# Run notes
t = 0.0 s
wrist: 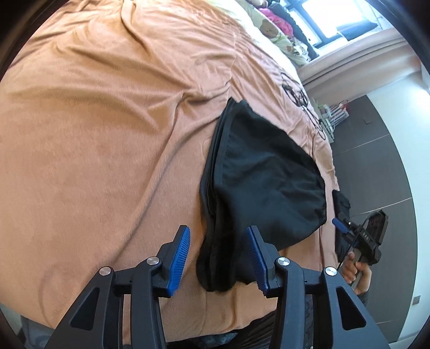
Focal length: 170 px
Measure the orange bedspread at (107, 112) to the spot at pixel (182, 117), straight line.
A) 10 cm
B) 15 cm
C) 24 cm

A) 10 cm

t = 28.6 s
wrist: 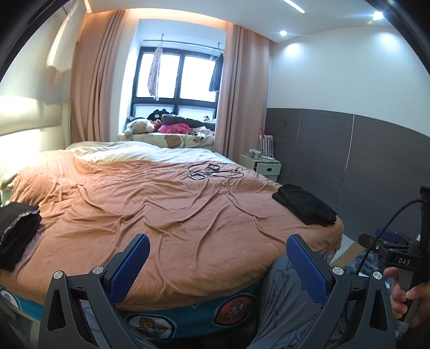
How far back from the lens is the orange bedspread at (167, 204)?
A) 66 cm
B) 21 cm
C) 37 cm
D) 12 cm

A) 66 cm

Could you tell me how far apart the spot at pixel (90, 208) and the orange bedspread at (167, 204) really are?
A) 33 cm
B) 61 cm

A) 33 cm

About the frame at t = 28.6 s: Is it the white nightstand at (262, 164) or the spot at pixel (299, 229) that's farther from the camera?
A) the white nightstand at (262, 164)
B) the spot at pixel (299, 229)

A) the white nightstand at (262, 164)

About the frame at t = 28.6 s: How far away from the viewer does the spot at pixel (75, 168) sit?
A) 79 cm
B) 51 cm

A) 79 cm

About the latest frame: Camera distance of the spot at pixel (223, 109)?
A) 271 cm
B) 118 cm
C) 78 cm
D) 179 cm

D) 179 cm

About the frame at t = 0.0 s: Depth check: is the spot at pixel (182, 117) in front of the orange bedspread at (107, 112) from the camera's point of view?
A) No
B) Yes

A) No

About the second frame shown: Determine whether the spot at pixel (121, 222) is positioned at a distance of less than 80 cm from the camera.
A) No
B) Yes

B) Yes

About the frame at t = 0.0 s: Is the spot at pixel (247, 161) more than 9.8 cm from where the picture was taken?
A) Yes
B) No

A) Yes

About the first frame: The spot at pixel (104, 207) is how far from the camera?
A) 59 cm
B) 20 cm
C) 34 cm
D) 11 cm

D) 11 cm

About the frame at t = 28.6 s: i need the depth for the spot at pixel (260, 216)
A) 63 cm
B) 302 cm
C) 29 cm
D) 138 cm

A) 63 cm

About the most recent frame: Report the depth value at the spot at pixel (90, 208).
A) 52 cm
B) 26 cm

A) 52 cm

